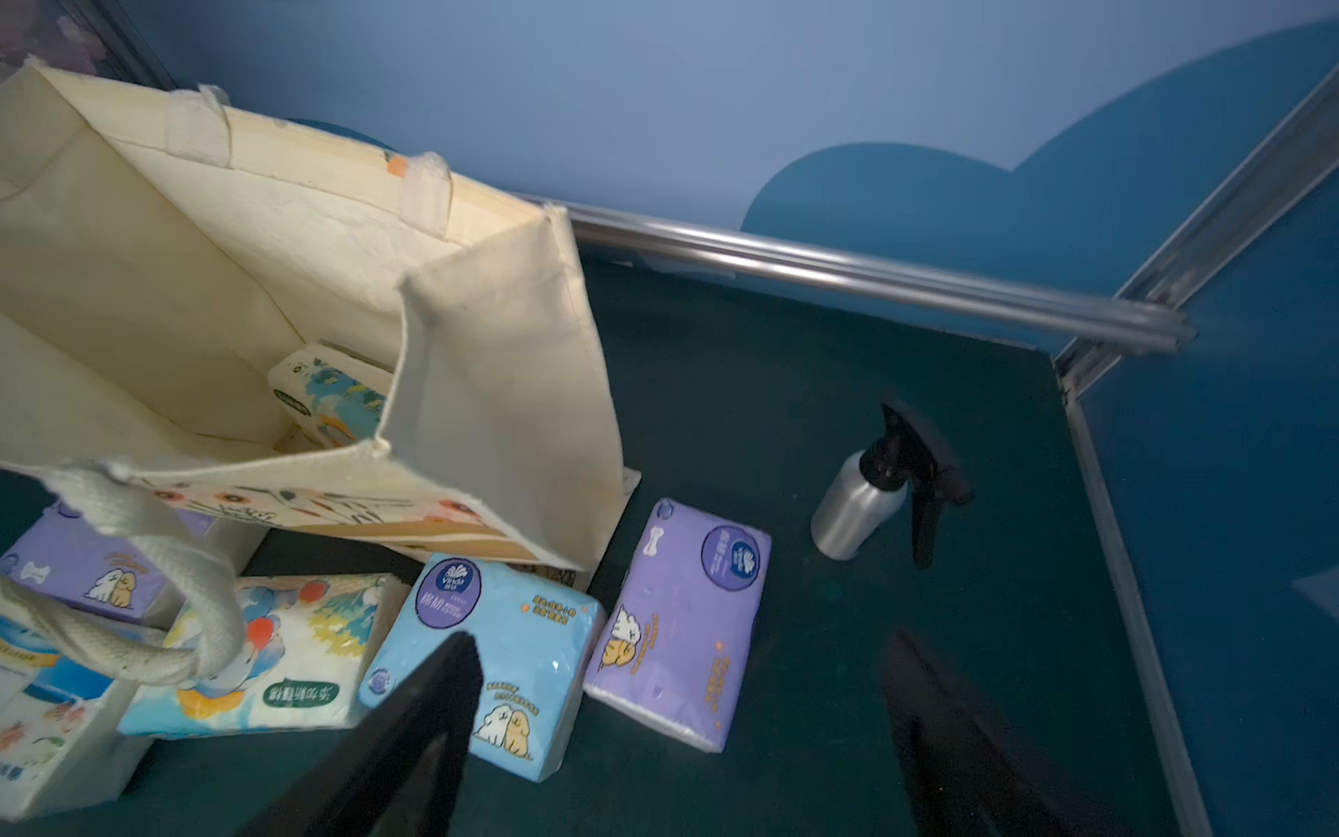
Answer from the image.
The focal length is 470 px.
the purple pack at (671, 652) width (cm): 9.9
